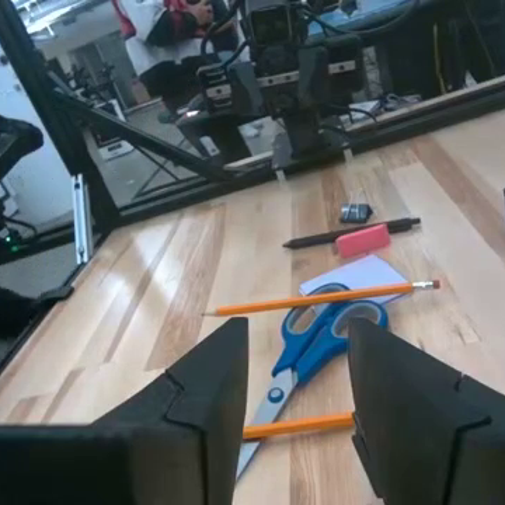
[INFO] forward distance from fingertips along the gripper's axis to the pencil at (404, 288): 22 centimeters.
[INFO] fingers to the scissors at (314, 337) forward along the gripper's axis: 20 centimeters.
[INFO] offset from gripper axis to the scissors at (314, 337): Right: 3 centimeters; down: 12 centimeters.
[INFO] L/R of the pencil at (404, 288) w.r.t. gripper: Right.
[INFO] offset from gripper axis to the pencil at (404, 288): Right: 10 centimeters; down: 9 centimeters.
